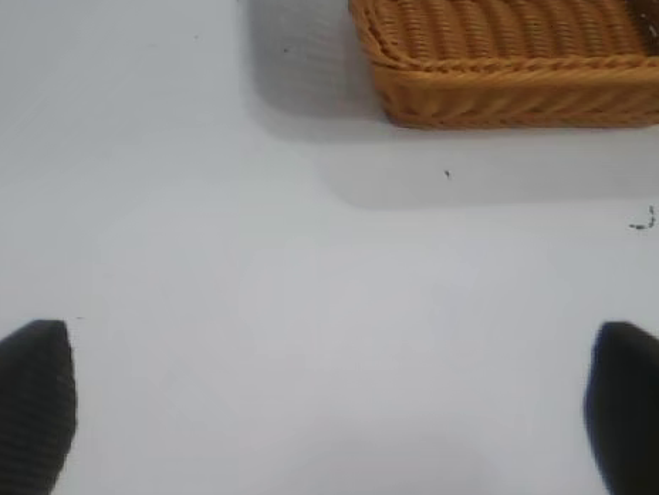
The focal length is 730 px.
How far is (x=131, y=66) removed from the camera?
0.49 m

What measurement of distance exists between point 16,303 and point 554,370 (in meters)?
0.29

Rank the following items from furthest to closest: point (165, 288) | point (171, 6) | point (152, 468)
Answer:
point (171, 6), point (165, 288), point (152, 468)

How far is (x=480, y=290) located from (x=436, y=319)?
0.109 ft

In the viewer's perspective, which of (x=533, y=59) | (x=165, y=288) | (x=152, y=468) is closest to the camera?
(x=152, y=468)

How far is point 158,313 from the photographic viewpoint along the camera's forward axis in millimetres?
393

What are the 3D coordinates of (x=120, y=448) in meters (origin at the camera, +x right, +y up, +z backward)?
(-0.098, -0.094, -0.352)

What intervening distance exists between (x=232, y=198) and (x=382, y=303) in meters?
0.11

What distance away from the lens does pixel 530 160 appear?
0.48 meters

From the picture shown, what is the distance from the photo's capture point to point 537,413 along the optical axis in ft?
1.25

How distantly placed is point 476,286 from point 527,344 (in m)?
0.04

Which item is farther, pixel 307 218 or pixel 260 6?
pixel 260 6

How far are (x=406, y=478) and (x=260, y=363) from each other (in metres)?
0.09

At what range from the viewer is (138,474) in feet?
1.14

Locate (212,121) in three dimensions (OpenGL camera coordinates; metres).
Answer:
(-0.076, 0.082, -0.474)

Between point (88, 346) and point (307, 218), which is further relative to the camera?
point (307, 218)

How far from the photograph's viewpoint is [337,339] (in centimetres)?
39.2

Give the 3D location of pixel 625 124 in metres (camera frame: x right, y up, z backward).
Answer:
(0.200, 0.083, -0.493)

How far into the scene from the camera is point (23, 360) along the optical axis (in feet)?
0.35

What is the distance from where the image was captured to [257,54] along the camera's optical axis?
514mm

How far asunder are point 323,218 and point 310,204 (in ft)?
0.04

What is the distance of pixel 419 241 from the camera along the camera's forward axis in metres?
0.43

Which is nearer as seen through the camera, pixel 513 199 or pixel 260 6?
pixel 513 199
